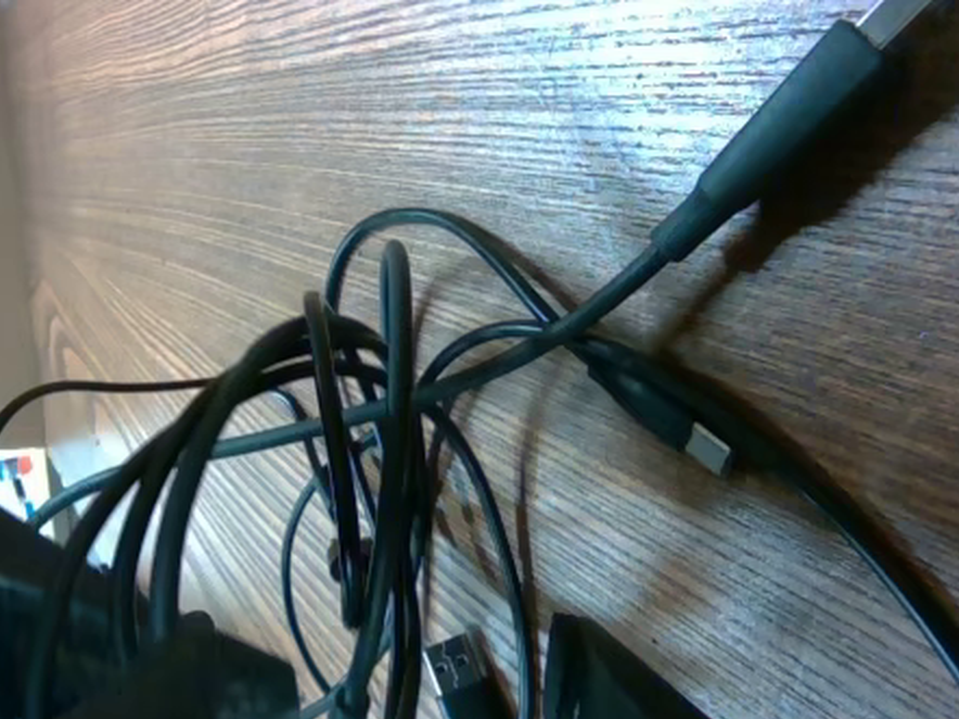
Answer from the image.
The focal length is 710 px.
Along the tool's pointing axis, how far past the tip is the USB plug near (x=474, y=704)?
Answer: 55 millimeters
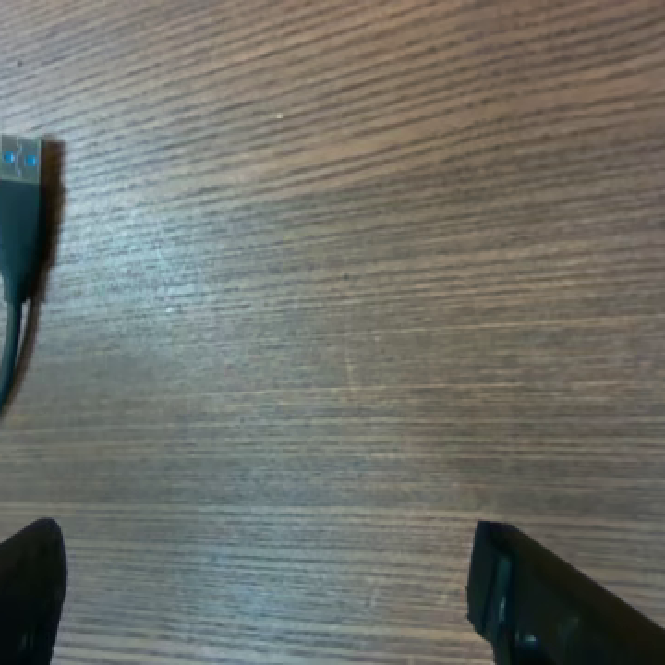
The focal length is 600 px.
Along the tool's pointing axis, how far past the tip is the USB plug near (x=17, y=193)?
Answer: 104 millimeters
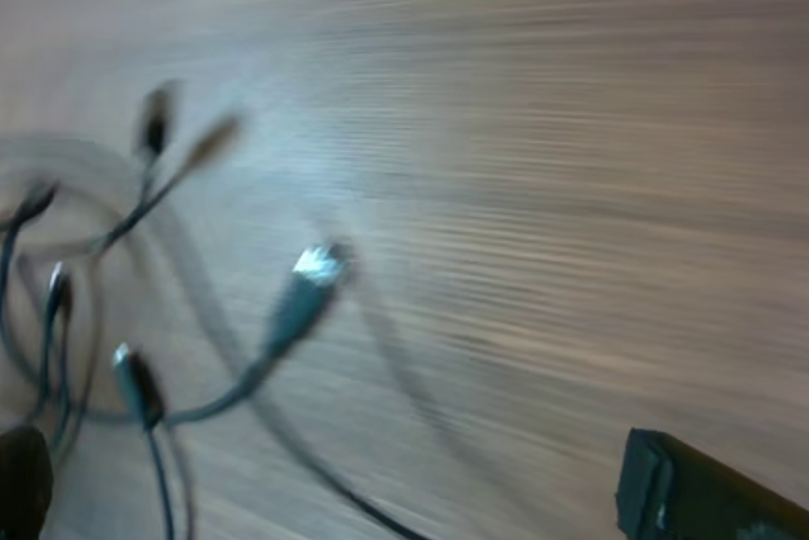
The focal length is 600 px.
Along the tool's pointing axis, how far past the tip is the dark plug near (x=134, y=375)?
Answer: 155 millimeters
